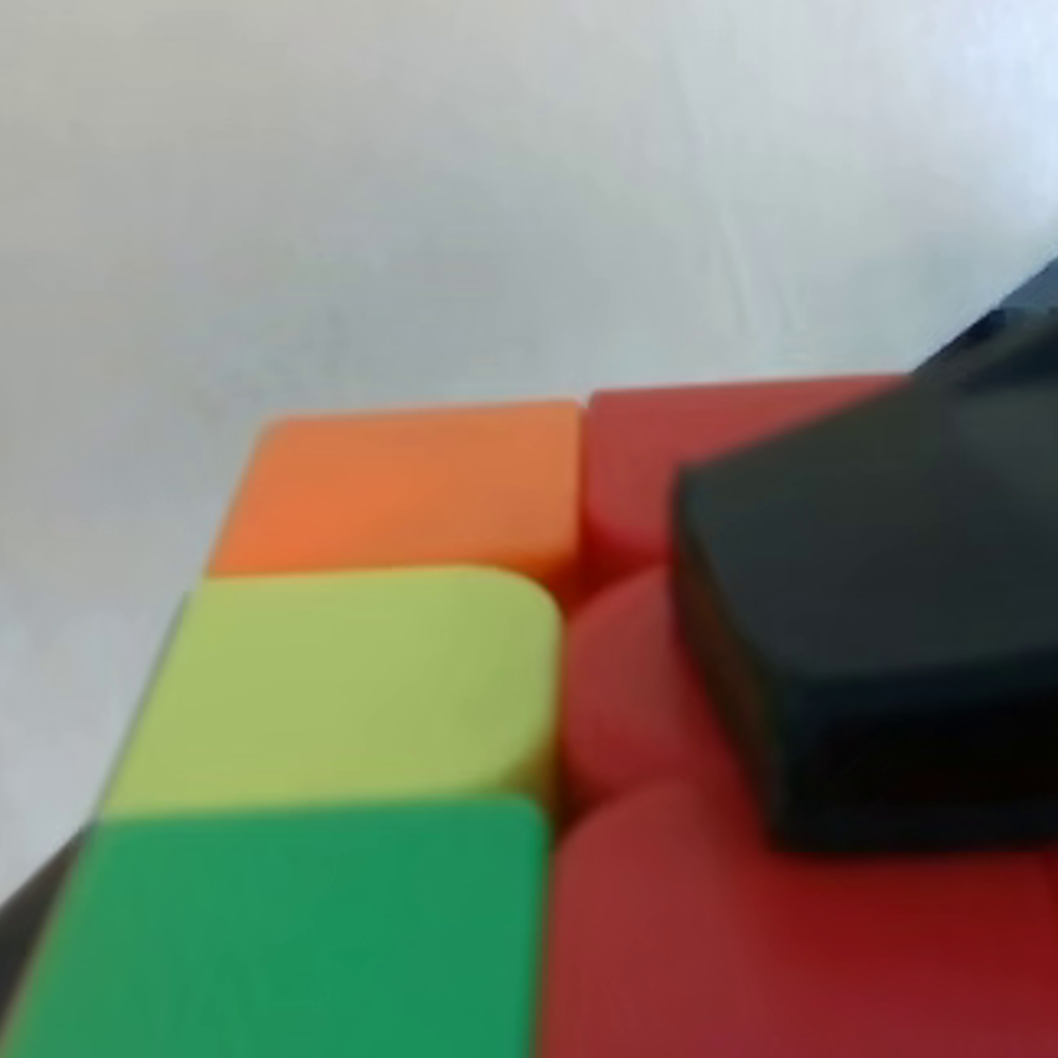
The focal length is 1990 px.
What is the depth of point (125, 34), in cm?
37.8
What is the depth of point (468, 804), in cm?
8.5
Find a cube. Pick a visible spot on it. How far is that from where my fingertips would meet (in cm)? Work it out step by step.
Where the fingertips would meet: at (776, 848), depth ~ 12.0 cm
Cube: at (331, 690), depth ~ 9.3 cm
Forward = object depth - fingertip depth = 9.3 - 12.0 = -2.7 cm
Right of the fingertips ~ -2.2 cm
Down from the fingertips ~ -1.4 cm
Distance = sqrt(forward**2 + right**2 + down**2) = sqrt((-2.7)**2 + (-2.2)**2 + (-1.4)**2) = 3.8 cm
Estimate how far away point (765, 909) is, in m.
0.078
